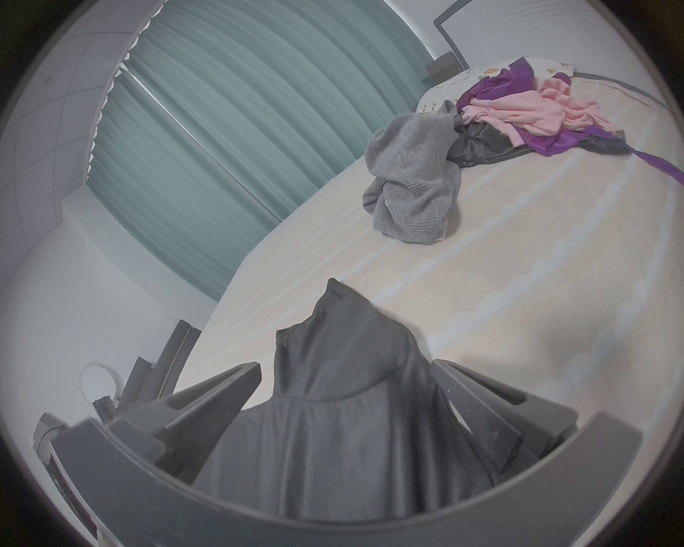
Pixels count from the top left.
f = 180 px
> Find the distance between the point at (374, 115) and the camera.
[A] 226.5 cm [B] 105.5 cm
B
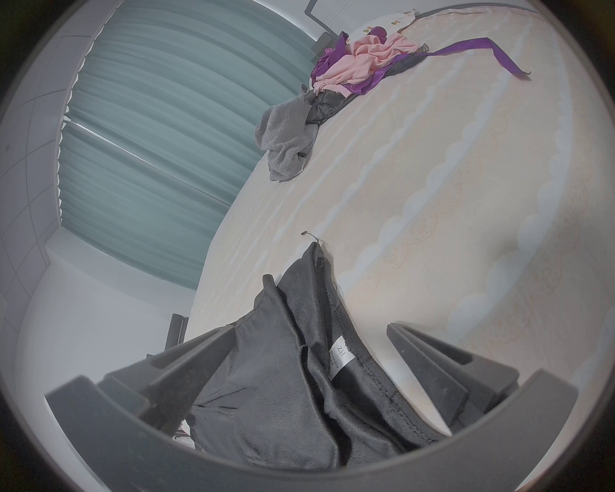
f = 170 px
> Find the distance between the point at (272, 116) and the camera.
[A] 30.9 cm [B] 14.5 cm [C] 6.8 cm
A
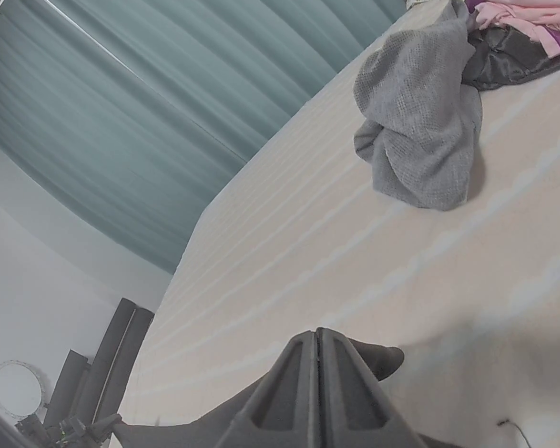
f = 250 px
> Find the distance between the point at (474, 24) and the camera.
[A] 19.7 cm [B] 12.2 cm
A
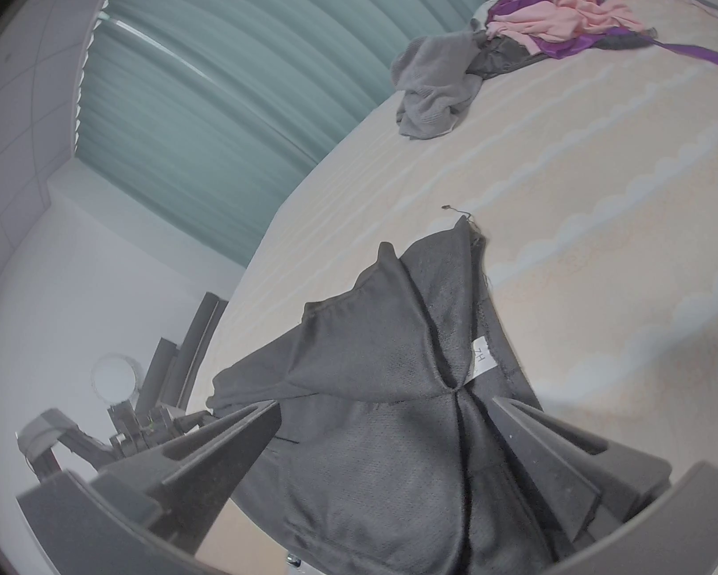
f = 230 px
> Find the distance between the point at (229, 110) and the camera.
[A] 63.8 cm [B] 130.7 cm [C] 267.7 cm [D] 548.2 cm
B
